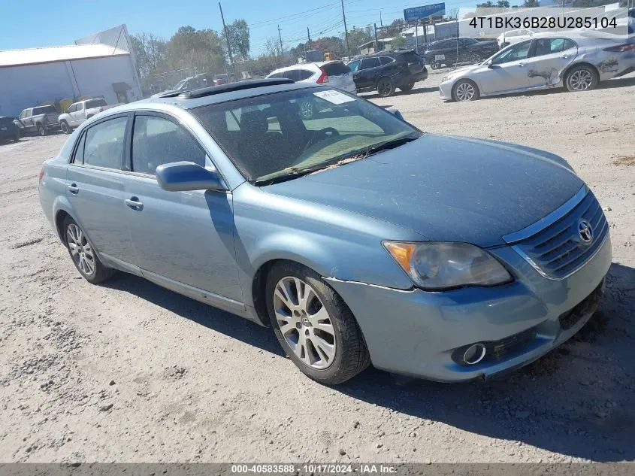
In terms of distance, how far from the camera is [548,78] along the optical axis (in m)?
13.5

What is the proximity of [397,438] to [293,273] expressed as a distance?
39.8 inches

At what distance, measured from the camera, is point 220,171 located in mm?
3514

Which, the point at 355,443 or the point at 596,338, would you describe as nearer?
the point at 355,443

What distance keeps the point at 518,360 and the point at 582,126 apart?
781cm

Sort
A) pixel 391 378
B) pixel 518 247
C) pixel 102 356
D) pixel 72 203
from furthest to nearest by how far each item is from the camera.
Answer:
pixel 72 203, pixel 102 356, pixel 391 378, pixel 518 247

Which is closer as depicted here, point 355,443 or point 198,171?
point 355,443

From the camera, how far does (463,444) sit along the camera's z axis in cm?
268

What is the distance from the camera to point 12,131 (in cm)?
2991

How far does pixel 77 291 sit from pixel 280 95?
286 centimetres

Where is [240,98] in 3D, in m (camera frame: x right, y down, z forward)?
(-0.57, -1.02, 4.12)

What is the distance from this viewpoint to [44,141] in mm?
27719

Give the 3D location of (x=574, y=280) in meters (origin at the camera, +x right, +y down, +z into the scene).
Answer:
(1.26, 0.21, 2.78)

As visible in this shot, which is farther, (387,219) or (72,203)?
(72,203)

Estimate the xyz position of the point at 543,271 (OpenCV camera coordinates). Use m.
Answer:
(1.07, 0.16, 2.67)

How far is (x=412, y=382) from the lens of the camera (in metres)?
3.24

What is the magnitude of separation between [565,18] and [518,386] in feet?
108

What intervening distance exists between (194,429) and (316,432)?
701 millimetres

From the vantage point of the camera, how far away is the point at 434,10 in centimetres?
5019

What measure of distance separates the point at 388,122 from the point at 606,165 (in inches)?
153

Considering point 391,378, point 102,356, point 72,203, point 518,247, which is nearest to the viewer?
point 518,247

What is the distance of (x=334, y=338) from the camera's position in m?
3.03

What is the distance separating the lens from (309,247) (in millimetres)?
2947
